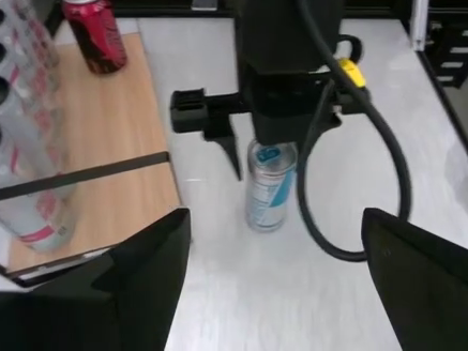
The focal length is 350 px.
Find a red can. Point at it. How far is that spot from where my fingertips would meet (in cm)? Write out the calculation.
Where the fingertips would meet: at (273, 222), depth ~ 11.0 cm
Red can: at (87, 12), depth ~ 47.1 cm
Ahead = object depth - fingertip depth = 47.1 - 11.0 = 36.1 cm
Right of the fingertips ~ -22.2 cm
Down from the fingertips ~ -22.4 cm
Total distance = sqrt(ahead**2 + right**2 + down**2) = sqrt(36.1**2 + (-22.2)**2 + (-22.4)**2) = 47.9 cm
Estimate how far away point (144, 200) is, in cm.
42.0
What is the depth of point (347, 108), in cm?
30.6
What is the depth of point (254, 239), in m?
0.44
